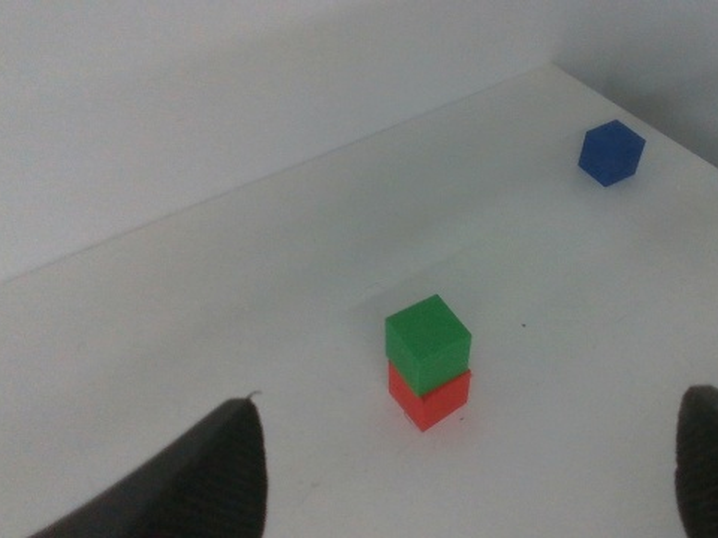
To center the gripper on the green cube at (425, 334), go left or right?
left
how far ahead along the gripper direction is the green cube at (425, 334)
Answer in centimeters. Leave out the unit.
36.6
